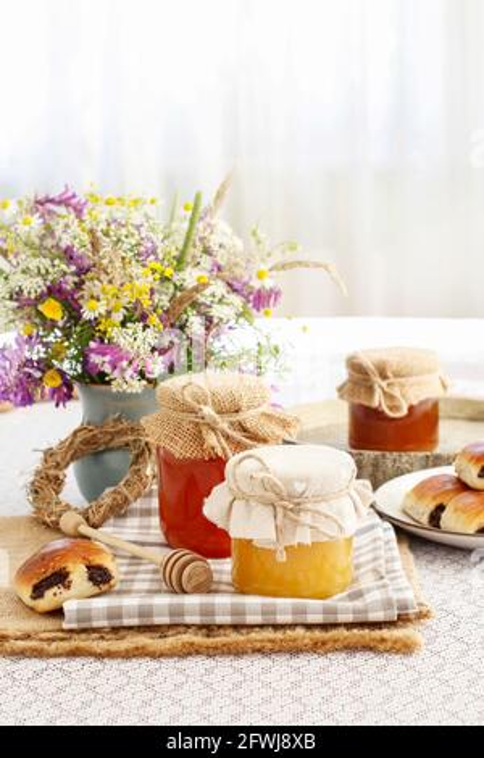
I'm wondering how far the jar lid seen at column 289, row 495 is from the wooden honey dipper seen at column 168, row 562.
Answer: ~0.11 m
I'm wondering how far the checkered cloth napkin seen at column 237, row 608 is from the glass jar of honey seen at column 207, row 447.
Answer: ~0.14 m
I'm wondering how far the blue ceramic vase seen at column 99, row 413 is from the twig wreath seen at column 79, row 449.
Answer: ~0.03 m
I'm wondering how far the spot at pixel column 121, row 329 is from the spot at pixel column 362, row 639.
Answer: ~0.34 m
I'm wondering how far the spot at pixel column 425, row 515 is from the spot at pixel column 367, row 550.
Answer: ~0.07 m
Is distance camera to the checkered cloth napkin seen at column 237, row 608 smaller than 2.2 m?
Answer: yep
Along the viewing direction, how far away is the twig wreath seen at column 79, row 449?
Answer: ~1.45 m
